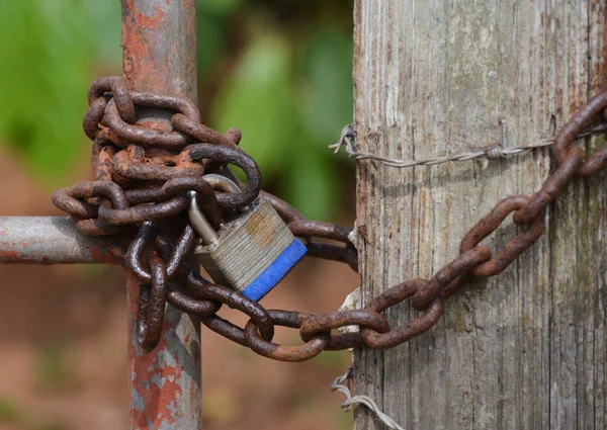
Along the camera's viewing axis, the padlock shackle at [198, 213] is 0.62 meters out.
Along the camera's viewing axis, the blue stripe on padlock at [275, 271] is 0.64 meters out.
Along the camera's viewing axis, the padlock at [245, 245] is 0.64 meters out.
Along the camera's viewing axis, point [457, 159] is 0.60 meters out.
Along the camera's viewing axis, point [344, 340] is 0.63 meters out.
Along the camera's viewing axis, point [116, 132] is 0.62 meters out.
